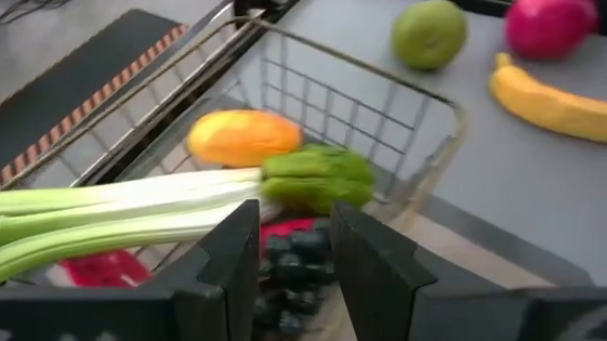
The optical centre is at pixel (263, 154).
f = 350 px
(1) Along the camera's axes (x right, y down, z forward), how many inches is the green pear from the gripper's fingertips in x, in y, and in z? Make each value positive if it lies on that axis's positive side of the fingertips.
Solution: (6.7, -6.2, 10.5)
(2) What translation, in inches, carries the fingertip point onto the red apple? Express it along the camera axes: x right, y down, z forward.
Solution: (11.6, -6.7, 10.1)
